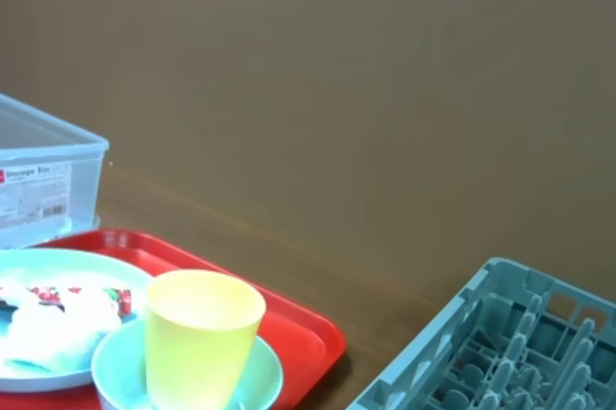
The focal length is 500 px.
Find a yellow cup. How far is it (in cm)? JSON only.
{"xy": [207, 307], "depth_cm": 34.1}
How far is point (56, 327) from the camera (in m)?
0.34
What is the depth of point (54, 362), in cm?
33.0
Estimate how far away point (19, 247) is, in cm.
46.9
